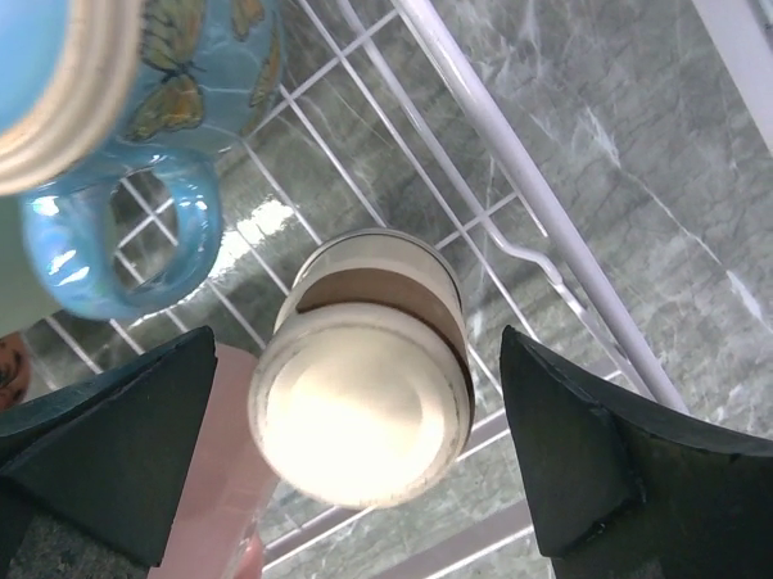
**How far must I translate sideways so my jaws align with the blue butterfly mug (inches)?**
1.8 to the left

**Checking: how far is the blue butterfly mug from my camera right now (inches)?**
3.6

